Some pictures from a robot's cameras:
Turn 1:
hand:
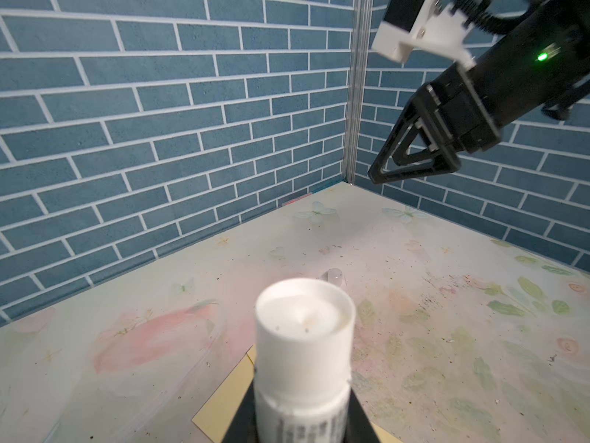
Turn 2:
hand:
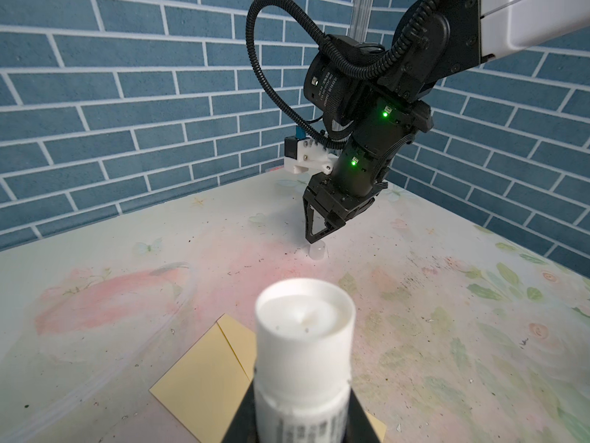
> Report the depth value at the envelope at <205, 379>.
26.3 cm
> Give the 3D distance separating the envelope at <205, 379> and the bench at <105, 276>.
22.5 cm
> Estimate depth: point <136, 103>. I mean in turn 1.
45.2 cm
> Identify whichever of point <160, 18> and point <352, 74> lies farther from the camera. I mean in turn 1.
point <352, 74>
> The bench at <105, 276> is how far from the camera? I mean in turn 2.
36.5 cm
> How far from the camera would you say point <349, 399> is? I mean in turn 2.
7.3 cm
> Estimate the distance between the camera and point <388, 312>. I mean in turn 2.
35.3 cm
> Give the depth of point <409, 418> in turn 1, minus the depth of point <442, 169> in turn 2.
-37.2 cm
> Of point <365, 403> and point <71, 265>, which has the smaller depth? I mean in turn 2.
point <365, 403>
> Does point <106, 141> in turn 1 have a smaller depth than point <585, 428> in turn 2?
nope
